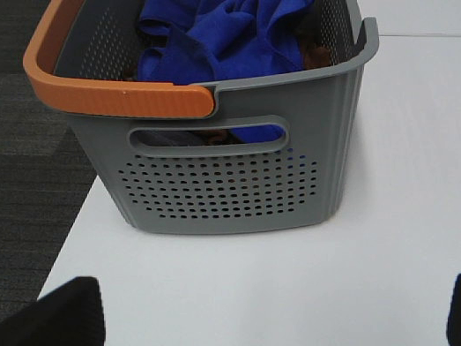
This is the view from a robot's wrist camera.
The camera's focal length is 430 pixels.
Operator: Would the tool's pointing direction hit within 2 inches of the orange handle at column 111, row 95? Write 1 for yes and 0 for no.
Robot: 0
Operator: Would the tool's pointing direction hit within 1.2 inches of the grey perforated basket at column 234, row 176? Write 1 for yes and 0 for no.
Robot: 0
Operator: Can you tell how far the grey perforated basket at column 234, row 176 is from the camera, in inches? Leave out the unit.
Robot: 14.6
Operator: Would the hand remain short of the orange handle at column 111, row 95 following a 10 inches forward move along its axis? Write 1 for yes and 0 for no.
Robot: 0
